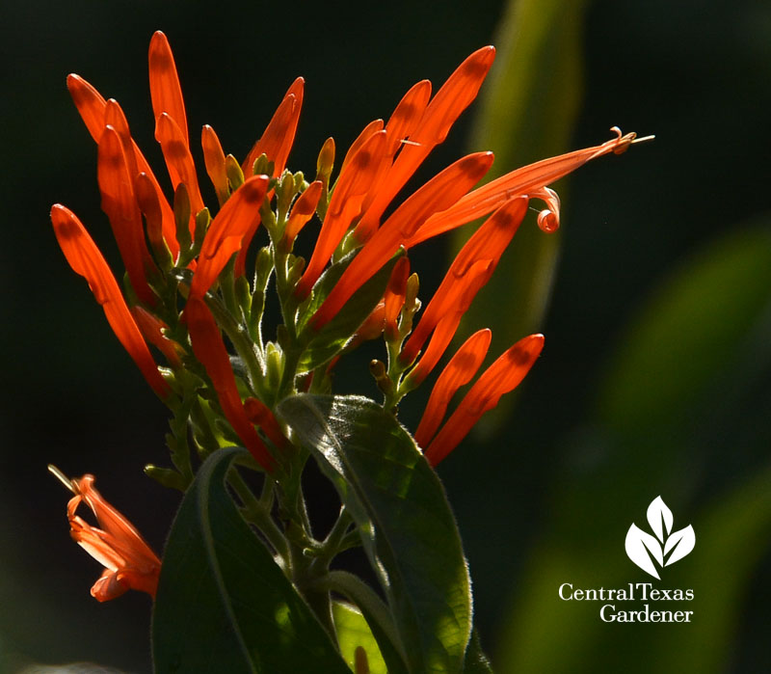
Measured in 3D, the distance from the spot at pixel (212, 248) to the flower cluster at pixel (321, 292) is 2 centimeters.
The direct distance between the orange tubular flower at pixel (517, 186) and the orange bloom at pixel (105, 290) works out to 6 centimeters.
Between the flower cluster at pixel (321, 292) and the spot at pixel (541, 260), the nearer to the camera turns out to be the flower cluster at pixel (321, 292).
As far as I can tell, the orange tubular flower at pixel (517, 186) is 22 centimeters from the camera.
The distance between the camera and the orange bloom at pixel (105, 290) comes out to 22 centimeters.
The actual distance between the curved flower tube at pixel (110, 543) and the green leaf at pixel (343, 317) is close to 5 centimeters.
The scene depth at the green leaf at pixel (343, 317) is 21 centimeters.
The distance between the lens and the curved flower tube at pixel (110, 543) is 23 centimeters.
